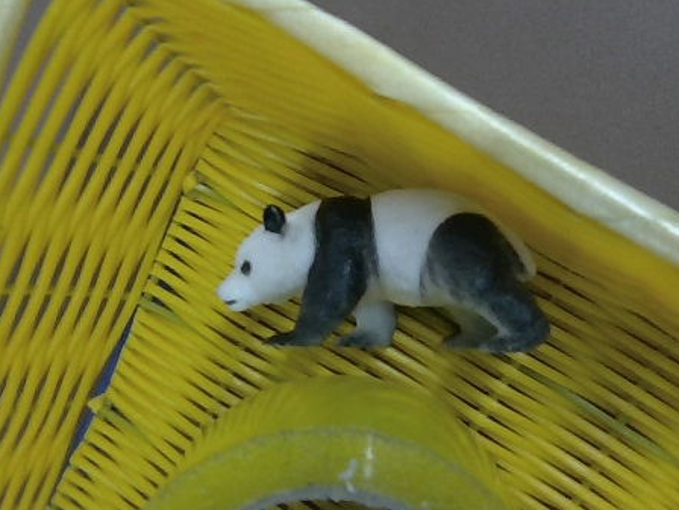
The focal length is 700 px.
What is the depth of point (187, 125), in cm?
21.4
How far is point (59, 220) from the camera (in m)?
0.202
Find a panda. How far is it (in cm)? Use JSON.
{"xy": [361, 257], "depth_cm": 18.5}
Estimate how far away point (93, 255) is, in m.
0.215
